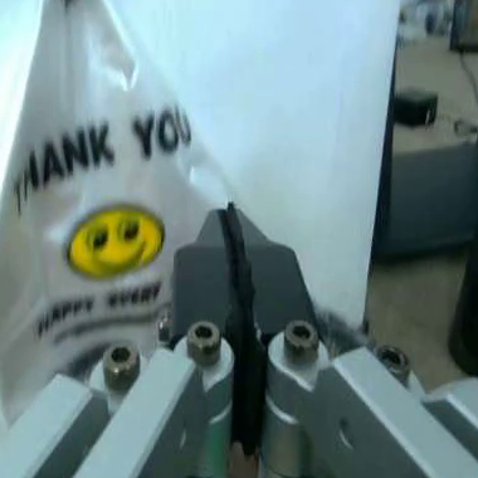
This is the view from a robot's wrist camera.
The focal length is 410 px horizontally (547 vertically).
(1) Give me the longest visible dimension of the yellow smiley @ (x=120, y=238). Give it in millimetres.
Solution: 103 millimeters
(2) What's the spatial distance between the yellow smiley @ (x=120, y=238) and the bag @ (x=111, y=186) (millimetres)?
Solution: 46 millimeters
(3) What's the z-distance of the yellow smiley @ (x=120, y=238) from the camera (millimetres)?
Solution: 467 millimeters
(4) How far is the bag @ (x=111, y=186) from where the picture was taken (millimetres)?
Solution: 453 millimeters
